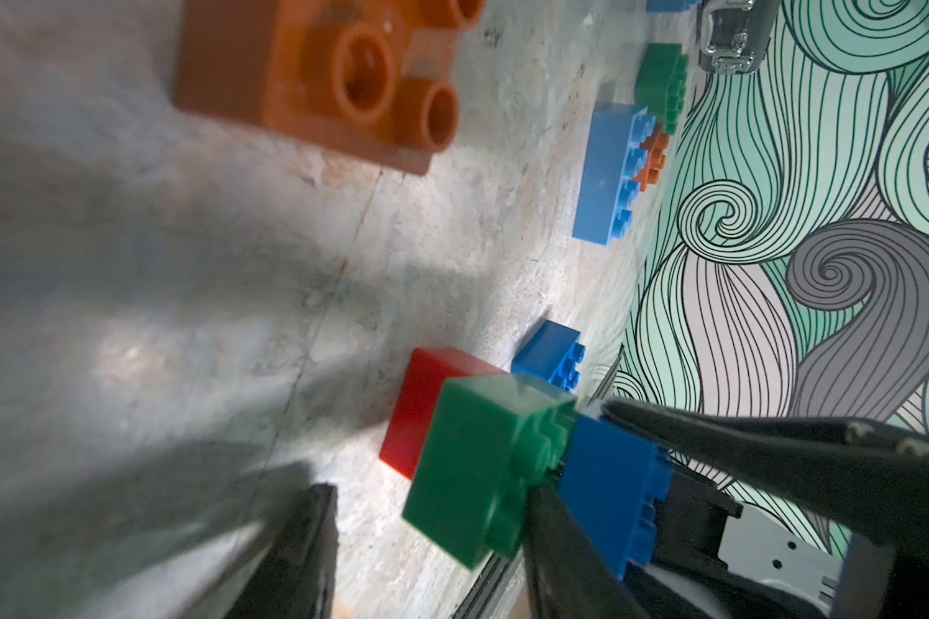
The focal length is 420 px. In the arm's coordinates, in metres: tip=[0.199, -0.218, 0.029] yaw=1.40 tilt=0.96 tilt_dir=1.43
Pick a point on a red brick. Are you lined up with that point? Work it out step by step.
Red brick: pixel (421, 403)
Going straight down, the gripper lands at: (428, 497)
Gap right in the picture ≈ 0.020 m
Gap up in the picture ≈ 0.001 m
Picture right, in the arm's axes = (cos(yaw), sin(yaw)) = (cos(1.40), sin(1.40)) = (0.170, 0.985)
Picture up, in the arm's axes = (-sin(yaw), cos(yaw)) = (-0.985, 0.170)
Move = gap right × picture right + gap up × picture up = 0.020 × (0.170, 0.985) + 0.001 × (-0.985, 0.170) = (0.002, 0.020) m
Goal = tip + move = (0.199, -0.218) + (0.002, 0.020) = (0.201, -0.198) m
Distance to move = √(0.002² + 0.020²) = 0.02010 m
Lined up (within 0.02 m)? 0.02010 ≥ 0.02, so no
